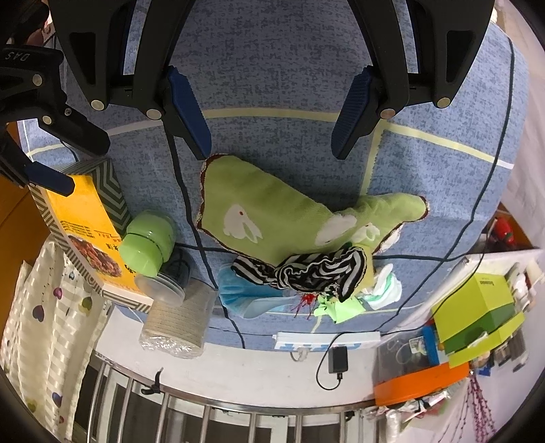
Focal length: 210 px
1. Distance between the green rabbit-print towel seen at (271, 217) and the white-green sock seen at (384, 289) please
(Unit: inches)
About 8 inches.
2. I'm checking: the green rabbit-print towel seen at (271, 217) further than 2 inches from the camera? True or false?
True.
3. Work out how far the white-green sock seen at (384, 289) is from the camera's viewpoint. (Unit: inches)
About 9 inches.
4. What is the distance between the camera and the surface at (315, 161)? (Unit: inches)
About 7 inches.
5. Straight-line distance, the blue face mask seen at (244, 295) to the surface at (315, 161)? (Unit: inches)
About 6 inches.
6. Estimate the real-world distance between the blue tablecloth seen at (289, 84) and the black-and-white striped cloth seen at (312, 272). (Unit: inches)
About 5 inches.
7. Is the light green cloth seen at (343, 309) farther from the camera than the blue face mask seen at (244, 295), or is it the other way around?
The light green cloth.
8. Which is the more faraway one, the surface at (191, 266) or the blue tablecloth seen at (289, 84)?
The surface at (191, 266).
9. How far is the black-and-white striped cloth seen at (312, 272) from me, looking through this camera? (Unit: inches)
About 6 inches.
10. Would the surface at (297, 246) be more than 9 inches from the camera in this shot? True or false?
False.
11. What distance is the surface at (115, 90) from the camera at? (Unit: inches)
About 2 inches.
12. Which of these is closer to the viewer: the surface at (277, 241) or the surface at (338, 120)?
The surface at (338, 120).
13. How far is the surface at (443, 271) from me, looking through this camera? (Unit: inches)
About 9 inches.
